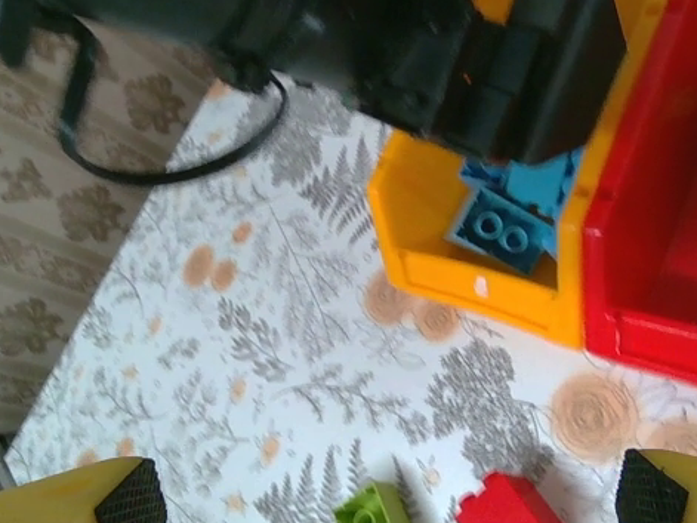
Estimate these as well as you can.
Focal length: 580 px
<question>Looking at this photo, what's the depth of the red bin at pixel <675, 335>? Reply in plain English.</question>
<answer>Approximately 22.0cm.</answer>
<question>What's the depth of the spot at <512, 64> in this frame? Reply in plain English.</question>
<answer>Somewhere near 18.1cm.</answer>
<question>Between the spot at <301, 502> and the red bin at pixel <675, 335>, how far is it? Reply in plain English.</question>
<answer>Close to 24.1cm.</answer>
<question>Please determine how far apart the spot at <342, 221> and the spot at <277, 200> are. Reply in plain English.</question>
<answer>Looks like 8.2cm.</answer>
<question>Report the depth value at the spot at <644, 394>. Reply in plain English.</question>
<answer>Looks like 25.9cm.</answer>
<question>Determine whether the spot at <694, 276> is positioned farther from the camera than the spot at <302, 317>.</question>
<answer>no</answer>
<question>Which is the far one, the spot at <277, 200> or the spot at <301, 502>? Reply in plain English.</question>
<answer>The spot at <277, 200>, it's more distant.</answer>
<question>Distance of the spot at <342, 221> from the lens? Reply in plain English.</question>
<answer>42.6cm.</answer>
